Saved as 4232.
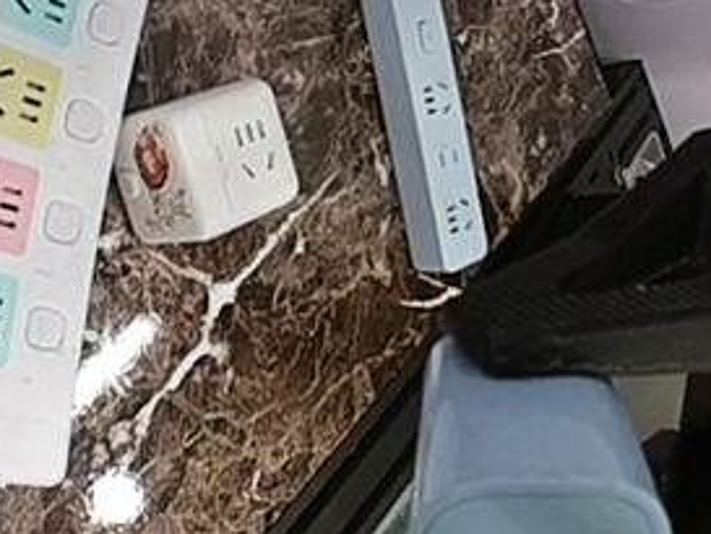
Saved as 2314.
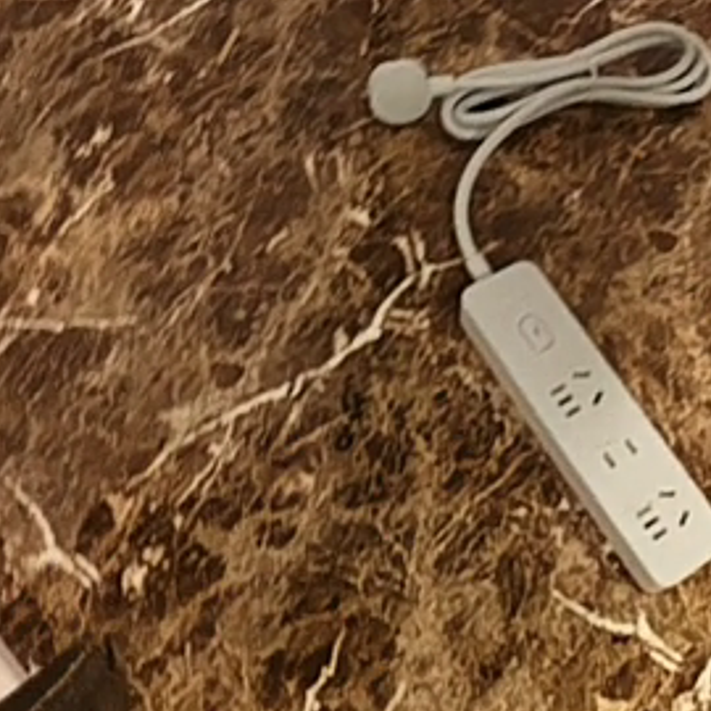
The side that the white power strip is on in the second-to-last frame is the left.
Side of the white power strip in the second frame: right.
